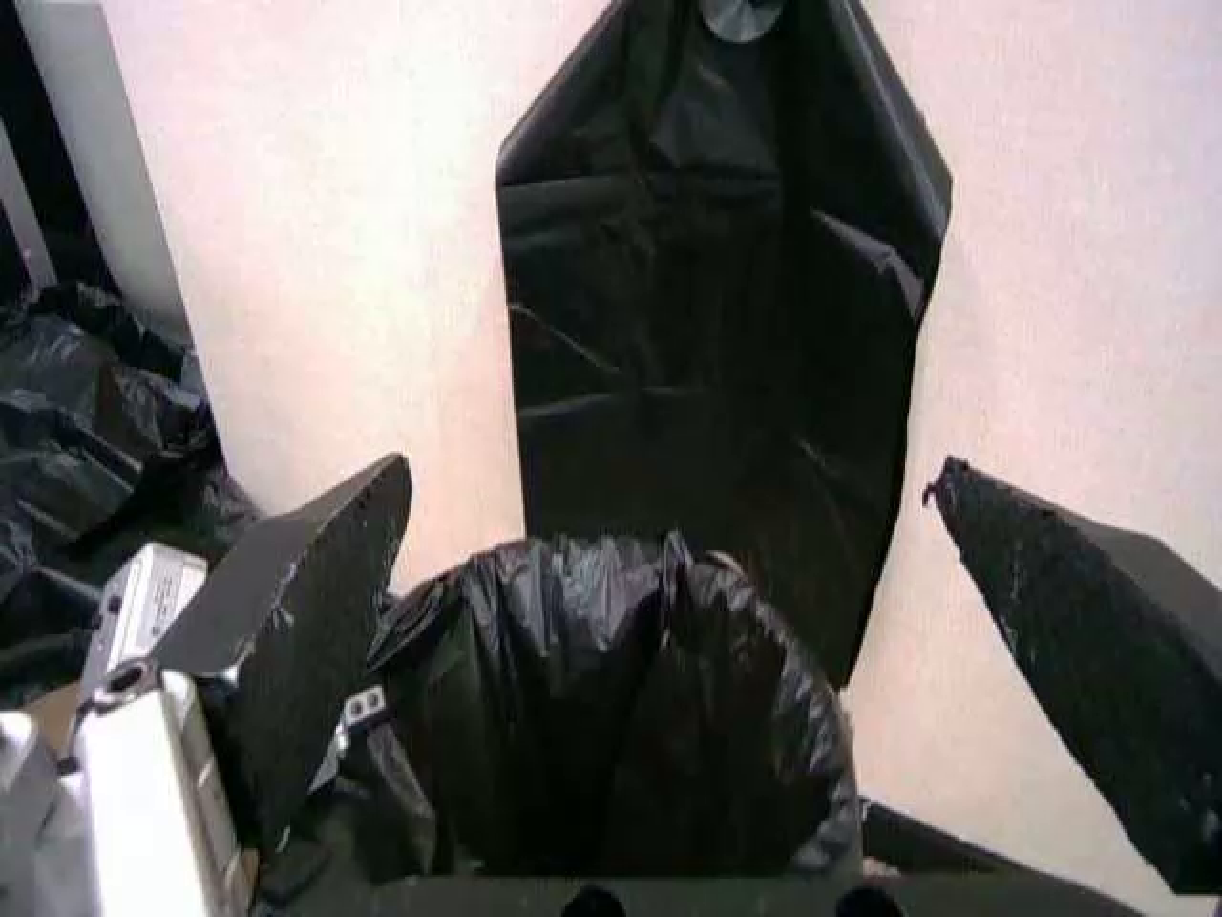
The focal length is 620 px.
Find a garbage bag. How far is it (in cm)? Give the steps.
Pixel: (722, 209)
Endpoints: (507, 284), (911, 354)
Span in pixels = sqrt((911 - 507)^2 + (354 - 284)^2) = 410 px
True span: about 25.2 cm
Distance = focal length * true span / span in pixels = 620 * 25.2 / 410 = 38.1 cm
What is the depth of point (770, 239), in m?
0.41
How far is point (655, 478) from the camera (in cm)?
50.6
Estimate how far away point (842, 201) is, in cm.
34.6
